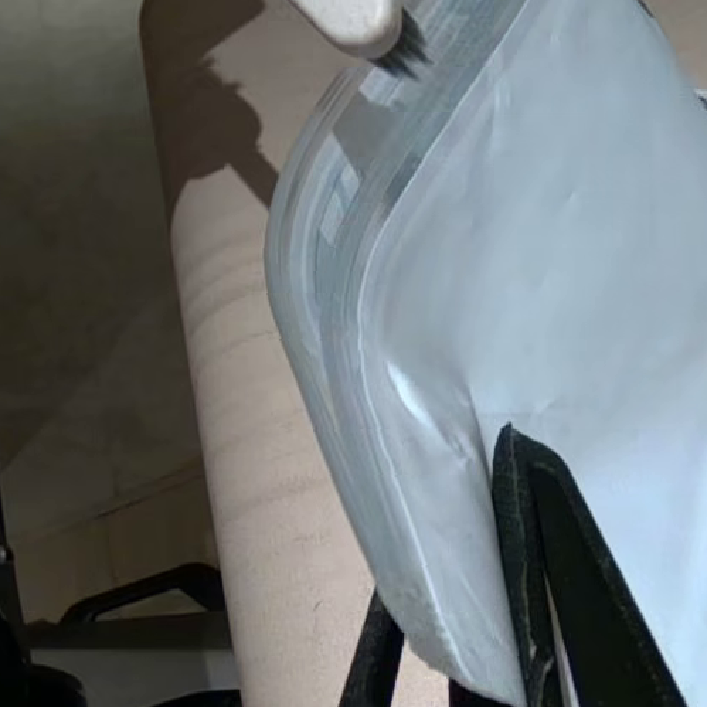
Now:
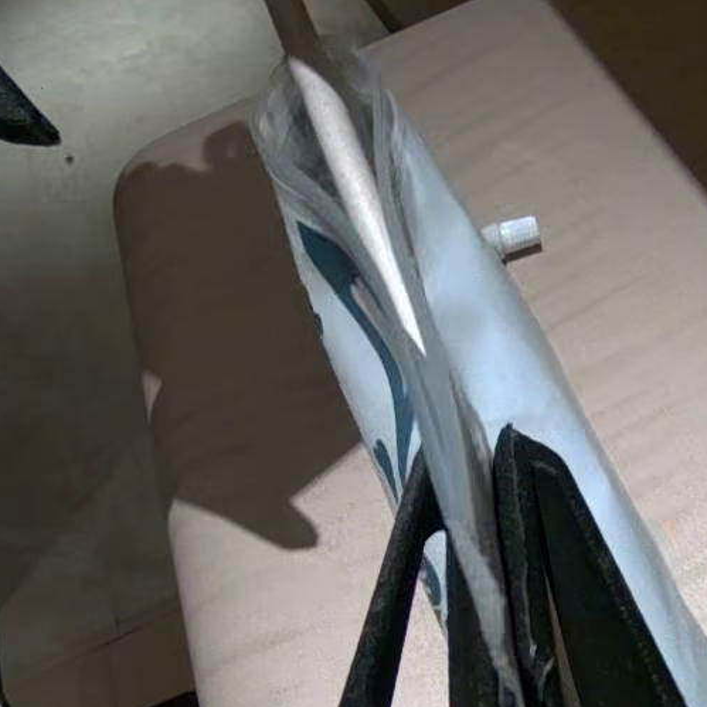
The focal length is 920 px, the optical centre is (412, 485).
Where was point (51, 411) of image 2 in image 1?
[57, 275]
